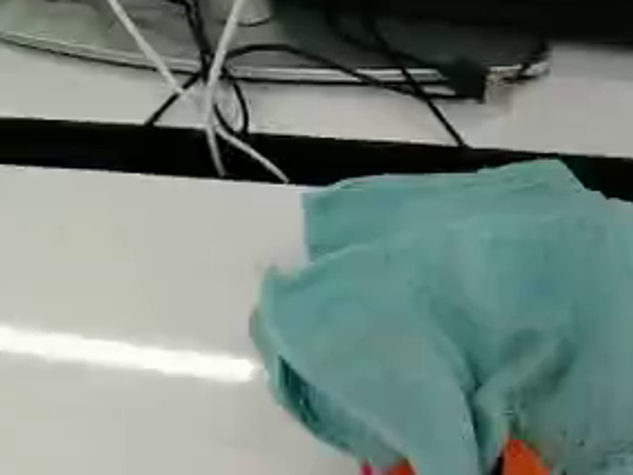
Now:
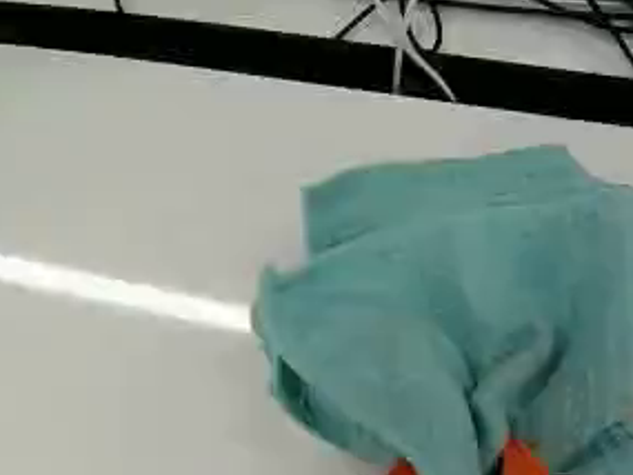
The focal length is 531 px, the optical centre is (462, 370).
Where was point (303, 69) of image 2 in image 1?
[120, 159]
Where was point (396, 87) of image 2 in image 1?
[220, 171]
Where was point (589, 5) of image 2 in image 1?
[402, 74]
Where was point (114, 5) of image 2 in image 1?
out of view
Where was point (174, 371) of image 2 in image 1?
out of view
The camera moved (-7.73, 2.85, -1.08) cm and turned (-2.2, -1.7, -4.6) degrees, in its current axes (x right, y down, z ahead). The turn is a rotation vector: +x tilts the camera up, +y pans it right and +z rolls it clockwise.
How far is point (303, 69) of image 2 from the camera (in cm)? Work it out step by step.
In image 1: (120, 159)
Lens distortion: small
Without the rotation = (120, 159) rotated by (2.2, 1.7, 4.6) degrees = (155, 113)
Parallax in x = 155 - 303 = -148 px
Pixels from centre = 155 - 462 = -307 px
Depth = (focal length × move right - pixels from centre × move ahead) / parallax = (531 × (-7.73) - (-307) × (-1.08)) / (-148) = (-4104.63 - 331.56) / (-148) = -4436.19 / (-148) = 30.0 cm
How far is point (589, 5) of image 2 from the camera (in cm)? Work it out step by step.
In image 1: (402, 74)
Lens distortion: small
Without the rotation = (402, 74) rotated by (2.2, 1.7, 4.6) degrees = (442, 44)
Parallax in x = 442 - 589 = -147 px
Pixels from centre = 442 - 462 = -20 px
Depth = (focal length × move right - pixels from centre × move ahead) / parallax = (531 × (-7.73) - (-20) × (-1.08)) / (-147) = (-4104.63 - 21.6) / (-147) = -4126.23 / (-147) = 28.1 cm
